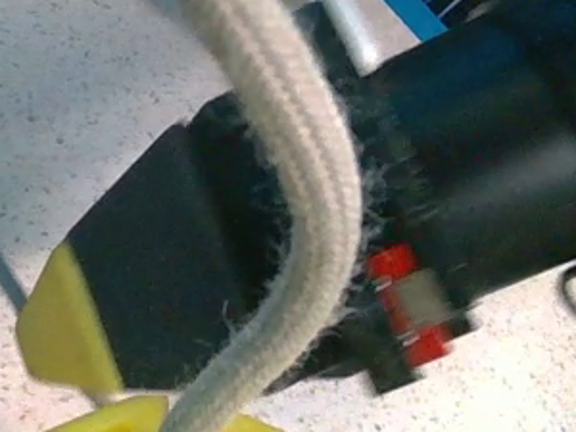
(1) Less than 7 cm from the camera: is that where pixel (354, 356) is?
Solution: No.
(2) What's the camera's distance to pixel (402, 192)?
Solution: About 13 cm.
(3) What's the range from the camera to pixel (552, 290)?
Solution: 56 cm from the camera.
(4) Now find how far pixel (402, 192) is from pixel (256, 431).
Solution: roughly 6 cm
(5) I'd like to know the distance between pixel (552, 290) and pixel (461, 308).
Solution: About 46 cm.
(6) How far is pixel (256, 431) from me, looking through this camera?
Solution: It's roughly 8 cm from the lens.
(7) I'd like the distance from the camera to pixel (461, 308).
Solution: Its depth is about 13 cm.
